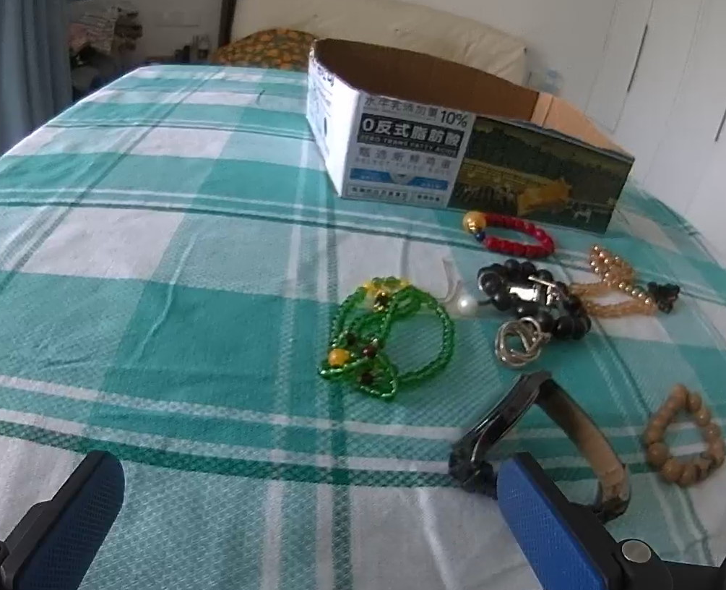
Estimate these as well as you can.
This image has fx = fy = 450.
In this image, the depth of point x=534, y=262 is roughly 31.1 centimetres.
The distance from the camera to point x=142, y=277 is 20.4 centimetres.
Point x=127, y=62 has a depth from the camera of 201.7 centimetres.
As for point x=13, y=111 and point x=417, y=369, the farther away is point x=13, y=111.
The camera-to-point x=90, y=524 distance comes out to 7.5 centimetres.
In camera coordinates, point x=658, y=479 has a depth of 17.0 centimetres.
